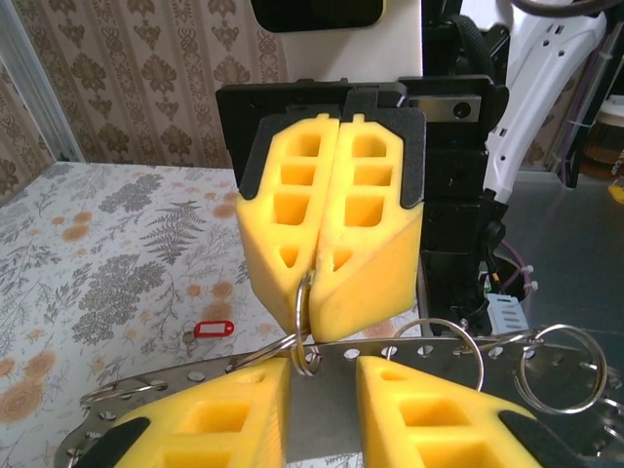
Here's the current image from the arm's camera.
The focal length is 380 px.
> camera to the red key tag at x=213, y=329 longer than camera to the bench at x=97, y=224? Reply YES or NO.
NO
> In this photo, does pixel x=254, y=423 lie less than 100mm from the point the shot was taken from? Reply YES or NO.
YES
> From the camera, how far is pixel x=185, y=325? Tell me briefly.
About 472mm.
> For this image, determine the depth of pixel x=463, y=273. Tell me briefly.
Depth: 490mm.
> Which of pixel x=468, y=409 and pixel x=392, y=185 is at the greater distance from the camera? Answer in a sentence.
Pixel x=392, y=185 is further away.
